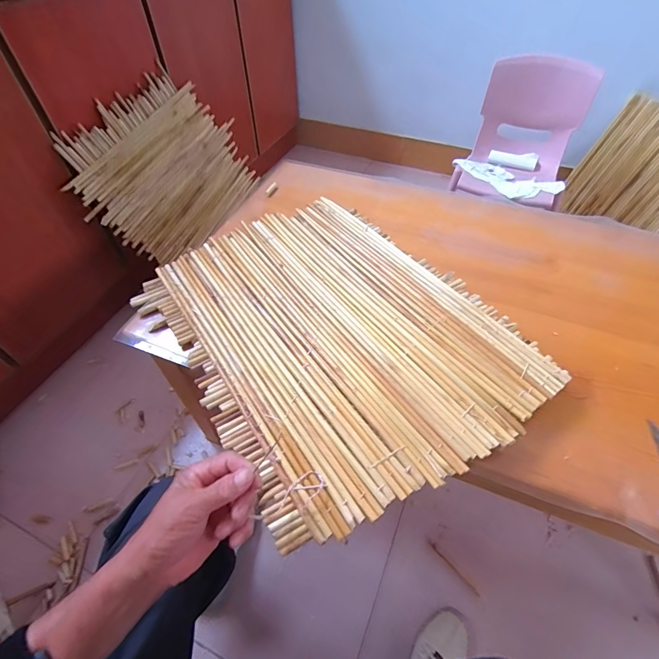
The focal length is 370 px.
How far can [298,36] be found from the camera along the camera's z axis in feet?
4.606

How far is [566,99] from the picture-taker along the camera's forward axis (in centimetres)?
103.9

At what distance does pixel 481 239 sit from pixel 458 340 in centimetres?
27.9

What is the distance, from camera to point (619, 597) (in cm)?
70.4

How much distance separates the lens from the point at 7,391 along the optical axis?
0.993 m

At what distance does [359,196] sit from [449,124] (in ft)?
3.776

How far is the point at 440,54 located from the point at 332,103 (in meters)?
0.469

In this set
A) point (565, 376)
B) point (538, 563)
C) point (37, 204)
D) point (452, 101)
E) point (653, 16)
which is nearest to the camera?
point (565, 376)

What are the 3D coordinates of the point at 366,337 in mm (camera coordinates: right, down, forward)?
(54, 11, 544)

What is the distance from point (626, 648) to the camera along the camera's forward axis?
0.670m

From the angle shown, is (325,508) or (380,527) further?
(380,527)

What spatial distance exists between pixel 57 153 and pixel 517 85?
1.209 m

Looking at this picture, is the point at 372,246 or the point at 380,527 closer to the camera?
the point at 372,246

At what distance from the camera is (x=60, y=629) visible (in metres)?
0.266

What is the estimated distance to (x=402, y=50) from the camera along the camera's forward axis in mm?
1500

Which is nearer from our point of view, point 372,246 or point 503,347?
point 503,347

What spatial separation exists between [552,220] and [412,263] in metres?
0.337

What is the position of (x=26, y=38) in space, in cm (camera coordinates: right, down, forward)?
(-55.0, -52.9, 67.8)

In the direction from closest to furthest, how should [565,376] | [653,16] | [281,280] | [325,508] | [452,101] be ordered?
[325,508]
[565,376]
[281,280]
[653,16]
[452,101]

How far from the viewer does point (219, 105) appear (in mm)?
1127

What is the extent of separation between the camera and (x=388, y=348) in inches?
20.88

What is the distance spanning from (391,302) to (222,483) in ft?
1.201

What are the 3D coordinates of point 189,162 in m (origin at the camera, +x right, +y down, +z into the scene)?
(-0.406, -0.484, 1.085)
